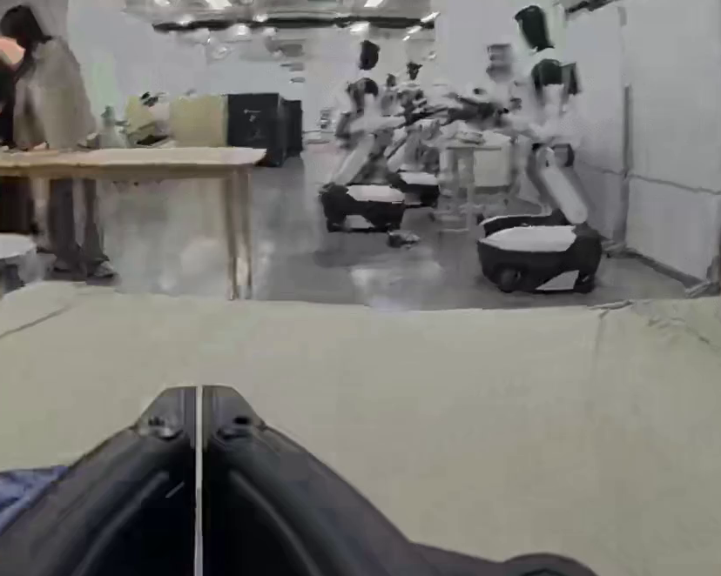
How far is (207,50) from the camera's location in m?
6.978

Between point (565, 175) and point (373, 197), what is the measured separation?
1612 millimetres

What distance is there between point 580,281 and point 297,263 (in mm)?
1753

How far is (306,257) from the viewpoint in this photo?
3.406m

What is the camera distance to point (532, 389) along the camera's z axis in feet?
2.811

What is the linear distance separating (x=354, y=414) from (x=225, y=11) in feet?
25.975

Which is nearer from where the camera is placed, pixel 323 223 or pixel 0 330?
pixel 0 330

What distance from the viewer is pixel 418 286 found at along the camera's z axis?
9.367 ft

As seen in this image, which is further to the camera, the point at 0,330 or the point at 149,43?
the point at 149,43

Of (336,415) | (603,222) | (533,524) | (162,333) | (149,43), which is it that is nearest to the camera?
(533,524)

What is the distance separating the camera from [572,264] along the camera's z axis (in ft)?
8.527

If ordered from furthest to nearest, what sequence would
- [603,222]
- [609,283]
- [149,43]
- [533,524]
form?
[149,43]
[603,222]
[609,283]
[533,524]

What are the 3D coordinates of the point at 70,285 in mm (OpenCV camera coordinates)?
(-740, 19, 1138)

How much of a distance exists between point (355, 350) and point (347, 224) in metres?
3.015

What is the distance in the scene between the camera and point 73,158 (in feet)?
6.061

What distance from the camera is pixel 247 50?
7102mm

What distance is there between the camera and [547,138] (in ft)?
8.084

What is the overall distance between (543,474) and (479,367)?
0.316m

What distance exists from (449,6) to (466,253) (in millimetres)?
3672

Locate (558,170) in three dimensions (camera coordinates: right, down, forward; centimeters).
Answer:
(112.8, -58.3, 263.5)

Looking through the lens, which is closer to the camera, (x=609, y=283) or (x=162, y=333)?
(x=162, y=333)

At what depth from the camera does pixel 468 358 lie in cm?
96.9

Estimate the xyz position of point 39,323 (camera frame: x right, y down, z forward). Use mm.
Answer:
(-665, 104, 903)
